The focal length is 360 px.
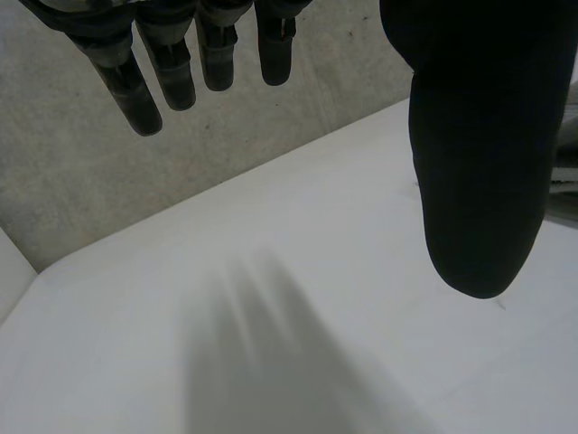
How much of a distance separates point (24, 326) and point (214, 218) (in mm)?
249

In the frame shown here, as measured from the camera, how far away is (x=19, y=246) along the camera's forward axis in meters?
0.571

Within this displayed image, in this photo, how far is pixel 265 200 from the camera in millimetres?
477

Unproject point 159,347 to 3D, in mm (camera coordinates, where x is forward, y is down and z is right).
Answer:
(261, 94, -96)

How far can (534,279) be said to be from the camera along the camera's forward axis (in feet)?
0.640

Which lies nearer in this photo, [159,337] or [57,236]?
[159,337]

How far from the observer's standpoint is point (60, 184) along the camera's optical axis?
566mm

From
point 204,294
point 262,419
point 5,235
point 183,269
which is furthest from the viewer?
point 5,235

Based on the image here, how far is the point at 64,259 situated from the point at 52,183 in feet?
0.411

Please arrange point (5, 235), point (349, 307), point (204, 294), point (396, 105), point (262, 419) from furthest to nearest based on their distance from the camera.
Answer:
point (396, 105) > point (5, 235) > point (204, 294) > point (349, 307) > point (262, 419)

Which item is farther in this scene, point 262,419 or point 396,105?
point 396,105

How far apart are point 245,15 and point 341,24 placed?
0.177 metres

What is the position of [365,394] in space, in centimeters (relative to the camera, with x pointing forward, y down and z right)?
(17.0, 8.4, 3.6)

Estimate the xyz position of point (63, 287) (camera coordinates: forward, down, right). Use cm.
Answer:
(46.1, 8.9, -29.7)

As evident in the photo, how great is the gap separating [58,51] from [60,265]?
325mm

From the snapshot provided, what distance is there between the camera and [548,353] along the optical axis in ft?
0.510

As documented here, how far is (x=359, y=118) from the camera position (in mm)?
702

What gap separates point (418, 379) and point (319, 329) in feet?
0.226

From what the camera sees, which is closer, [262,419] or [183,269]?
[262,419]

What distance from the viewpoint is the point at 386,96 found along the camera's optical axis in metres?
0.706

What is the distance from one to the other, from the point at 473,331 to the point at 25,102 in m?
0.635

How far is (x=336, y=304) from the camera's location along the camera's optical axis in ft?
0.776

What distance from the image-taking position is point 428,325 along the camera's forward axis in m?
0.192
